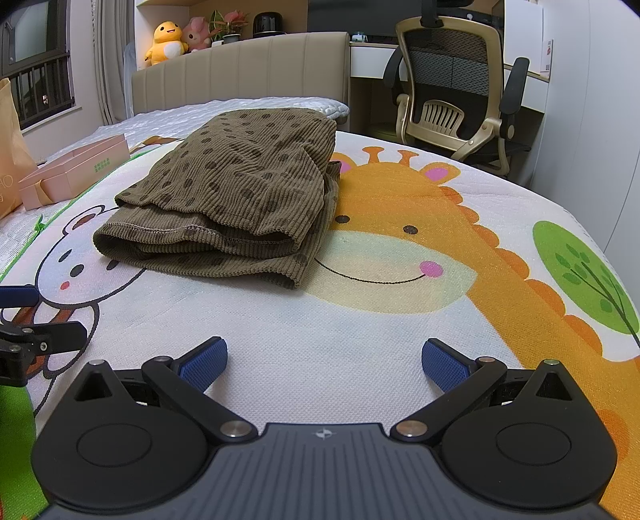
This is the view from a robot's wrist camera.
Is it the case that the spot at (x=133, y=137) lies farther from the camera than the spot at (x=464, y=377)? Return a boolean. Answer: true
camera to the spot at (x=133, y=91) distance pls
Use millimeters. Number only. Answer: 1360
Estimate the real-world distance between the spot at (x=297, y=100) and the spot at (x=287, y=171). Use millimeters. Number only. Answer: 991
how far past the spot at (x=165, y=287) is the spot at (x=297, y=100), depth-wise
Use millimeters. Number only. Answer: 832
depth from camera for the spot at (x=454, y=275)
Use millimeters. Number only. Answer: 194
